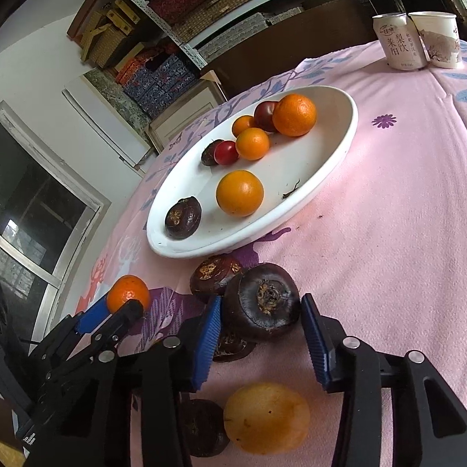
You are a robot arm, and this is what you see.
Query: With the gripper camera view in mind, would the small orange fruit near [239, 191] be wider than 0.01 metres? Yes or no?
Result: Yes.
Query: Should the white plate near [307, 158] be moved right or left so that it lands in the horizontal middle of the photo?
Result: Left.
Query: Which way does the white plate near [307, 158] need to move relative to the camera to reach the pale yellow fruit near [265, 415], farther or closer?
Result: Closer.
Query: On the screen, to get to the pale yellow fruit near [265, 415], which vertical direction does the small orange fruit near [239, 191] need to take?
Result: Down.
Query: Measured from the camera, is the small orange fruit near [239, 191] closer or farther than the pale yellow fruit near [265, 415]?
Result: Farther.
